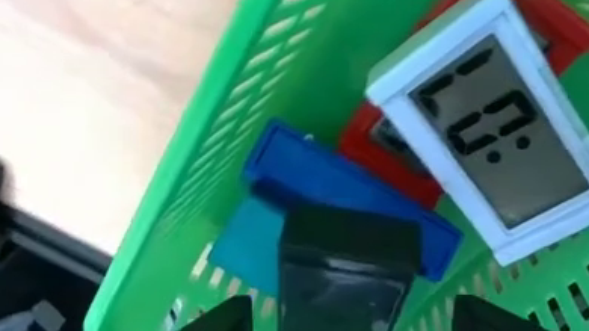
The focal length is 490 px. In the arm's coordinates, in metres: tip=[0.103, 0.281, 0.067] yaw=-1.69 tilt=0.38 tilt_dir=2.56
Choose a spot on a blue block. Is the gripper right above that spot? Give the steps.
Blue block: pixel (293, 173)
Where the gripper would land: (364, 241)
Error right in the image ≈ -0.020 m
Error up in the image ≈ 0.010 m
Image right, in the arm's axes = (cos(yaw), sin(yaw)) = (cos(-1.69), sin(-1.69)) = (-0.119, -0.993)
Image up, in the arm's axes = (-sin(yaw), cos(yaw)) = (0.993, -0.119)
Move = error right × image right + error up × image up = -0.020 × (-0.119, -0.993) + 0.010 × (0.993, -0.119) = (0.012, 0.019) m
Target = tip + move = (0.103, 0.281) + (0.012, 0.019) = (0.115, 0.300) m
Length of the move = √(0.012² + 0.019²) = 0.022 m
Lined up (within 0.02 m)? 0.022 ≥ 0.02, so no
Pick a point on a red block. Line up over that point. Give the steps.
Red block: pixel (568, 34)
Where the gripper would land: (364, 241)
Error right in the image ≈ 0.043 m
Error up in the image ≈ 0.044 m
Image right, in the arm's axes = (cos(yaw), sin(yaw)) = (cos(-1.69), sin(-1.69)) = (-0.119, -0.993)
Image up, in the arm's axes = (-sin(yaw), cos(yaw)) = (0.993, -0.119)
Move = error right × image right + error up × image up = 0.043 × (-0.119, -0.993) + 0.044 × (0.993, -0.119) = (0.039, -0.048) m
Target = tip + move = (0.103, 0.281) + (0.039, -0.048) = (0.142, 0.233) m
Length of the move = √(0.039² + (-0.048)²) = 0.062 m
Already lined up (within 0.02 m)? 0.062 ≥ 0.02, so no
